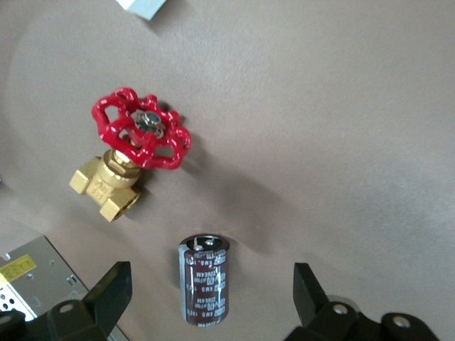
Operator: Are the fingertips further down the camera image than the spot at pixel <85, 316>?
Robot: No
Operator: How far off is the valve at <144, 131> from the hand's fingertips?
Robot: 93 millimetres
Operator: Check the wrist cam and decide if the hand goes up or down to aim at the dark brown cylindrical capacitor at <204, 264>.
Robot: Up
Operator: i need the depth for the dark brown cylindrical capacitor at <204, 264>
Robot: 154 millimetres
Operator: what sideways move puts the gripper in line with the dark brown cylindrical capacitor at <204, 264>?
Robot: 4 millimetres left
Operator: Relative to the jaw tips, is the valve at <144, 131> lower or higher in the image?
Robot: Higher
